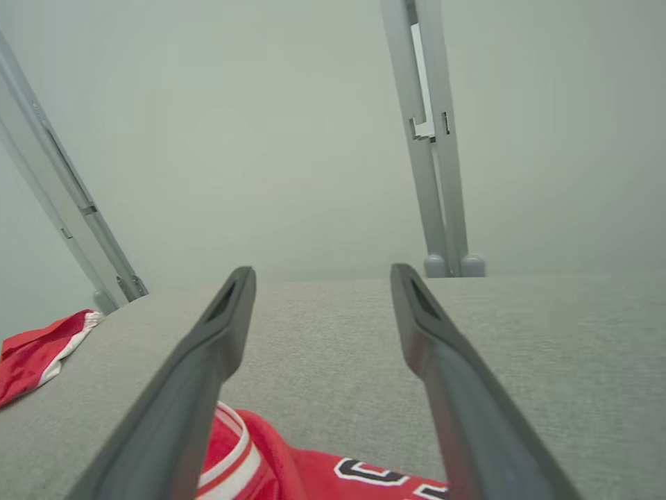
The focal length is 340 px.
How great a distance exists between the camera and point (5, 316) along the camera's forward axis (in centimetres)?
82.7

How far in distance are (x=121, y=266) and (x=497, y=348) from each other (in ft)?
3.862

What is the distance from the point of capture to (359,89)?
23.16 inches

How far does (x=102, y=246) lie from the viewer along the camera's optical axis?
1.064m

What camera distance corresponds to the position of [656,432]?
0.187 metres

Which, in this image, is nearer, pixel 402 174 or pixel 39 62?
pixel 402 174

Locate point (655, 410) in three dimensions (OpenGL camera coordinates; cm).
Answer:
(18.3, -9.1, -19.8)

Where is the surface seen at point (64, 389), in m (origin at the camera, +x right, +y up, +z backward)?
(-0.318, -0.165, -0.382)

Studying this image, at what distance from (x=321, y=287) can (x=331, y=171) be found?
12.42 inches

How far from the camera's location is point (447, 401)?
0.233 feet

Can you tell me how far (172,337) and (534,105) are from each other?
58.6 cm

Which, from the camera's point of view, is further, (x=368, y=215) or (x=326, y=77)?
(x=368, y=215)

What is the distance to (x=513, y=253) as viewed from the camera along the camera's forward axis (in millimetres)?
615

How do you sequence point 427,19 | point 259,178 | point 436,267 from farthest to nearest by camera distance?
point 259,178
point 436,267
point 427,19

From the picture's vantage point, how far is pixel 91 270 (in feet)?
3.355

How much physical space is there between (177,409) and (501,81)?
1.914ft

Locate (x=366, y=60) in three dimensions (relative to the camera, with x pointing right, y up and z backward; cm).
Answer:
(5.6, 31.1, -56.2)

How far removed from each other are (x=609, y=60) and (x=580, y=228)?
0.238 meters

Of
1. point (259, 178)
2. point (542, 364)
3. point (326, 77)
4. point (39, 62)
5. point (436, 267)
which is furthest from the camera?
point (39, 62)

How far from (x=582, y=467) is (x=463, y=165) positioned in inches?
18.81

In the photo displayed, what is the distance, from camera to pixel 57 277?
3.078 ft

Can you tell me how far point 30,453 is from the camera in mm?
301

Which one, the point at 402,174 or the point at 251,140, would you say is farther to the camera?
the point at 251,140
